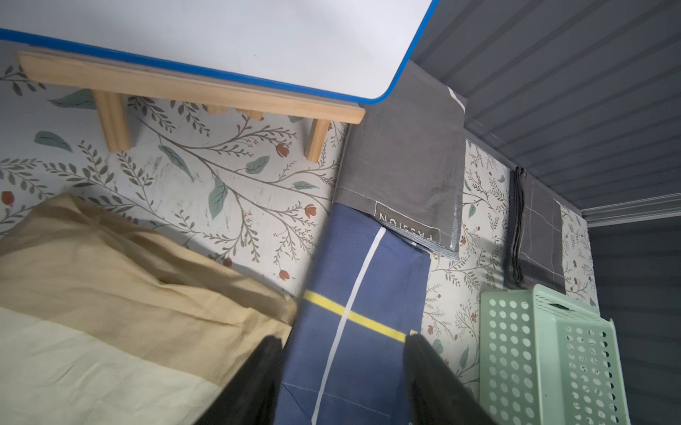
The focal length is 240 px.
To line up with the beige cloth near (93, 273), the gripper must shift left.
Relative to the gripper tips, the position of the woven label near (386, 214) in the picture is higher.
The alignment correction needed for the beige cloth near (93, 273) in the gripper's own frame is 172 mm left and 23 mm down.
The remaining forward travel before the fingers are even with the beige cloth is 68 mm.
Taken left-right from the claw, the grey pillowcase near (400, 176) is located 85 mm right.
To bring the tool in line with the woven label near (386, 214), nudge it right.
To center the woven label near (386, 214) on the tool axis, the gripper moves 61 mm right and 54 mm down.
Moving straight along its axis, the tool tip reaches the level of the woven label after 210 mm.
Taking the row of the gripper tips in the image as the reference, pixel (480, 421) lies below it.
